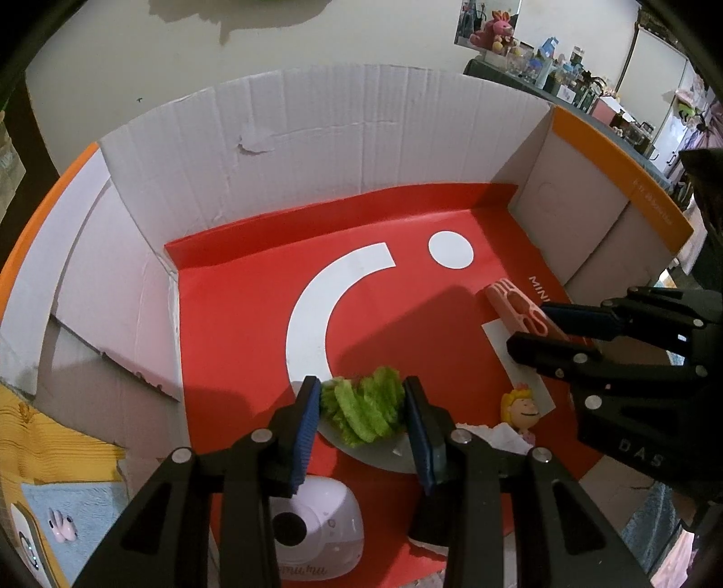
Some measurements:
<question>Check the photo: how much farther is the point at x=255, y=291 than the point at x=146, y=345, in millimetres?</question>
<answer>The depth gap between the point at x=146, y=345 and the farther point at x=255, y=291 is 49 millimeters.</answer>
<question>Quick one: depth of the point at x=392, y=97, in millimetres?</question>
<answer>The distance from the camera to the point at x=392, y=97 is 111 millimeters.</answer>
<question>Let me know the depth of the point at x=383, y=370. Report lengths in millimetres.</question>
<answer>The distance from the camera to the point at x=383, y=370 is 116 millimeters.</answer>
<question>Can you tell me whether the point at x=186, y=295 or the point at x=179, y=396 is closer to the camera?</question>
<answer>The nearer to the camera, of the point at x=186, y=295 and the point at x=179, y=396, is the point at x=179, y=396.</answer>
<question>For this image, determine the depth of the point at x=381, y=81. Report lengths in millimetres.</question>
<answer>Looking through the camera, the point at x=381, y=81 is about 102 millimeters away.</answer>
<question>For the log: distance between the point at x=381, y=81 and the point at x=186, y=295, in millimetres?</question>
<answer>The direct distance between the point at x=381, y=81 and the point at x=186, y=295 works out to 163 millimeters.</answer>
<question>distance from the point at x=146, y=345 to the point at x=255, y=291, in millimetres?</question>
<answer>The vector from the point at x=146, y=345 to the point at x=255, y=291 has a length of 70 millimeters.</answer>
